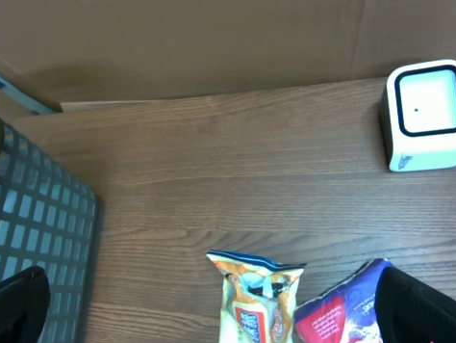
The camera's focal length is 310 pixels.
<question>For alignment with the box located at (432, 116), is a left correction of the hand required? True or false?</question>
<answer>False</answer>
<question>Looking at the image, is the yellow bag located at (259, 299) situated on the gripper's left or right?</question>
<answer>Right</answer>
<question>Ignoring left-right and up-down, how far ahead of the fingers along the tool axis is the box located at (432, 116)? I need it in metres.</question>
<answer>0.305 metres</answer>
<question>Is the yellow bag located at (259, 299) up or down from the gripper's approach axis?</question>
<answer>Down</answer>
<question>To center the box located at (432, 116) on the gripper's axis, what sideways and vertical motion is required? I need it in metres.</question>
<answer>Right: 0.278 metres, down: 0.032 metres</answer>
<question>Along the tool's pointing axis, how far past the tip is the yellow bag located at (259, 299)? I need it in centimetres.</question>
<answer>19.0 centimetres</answer>
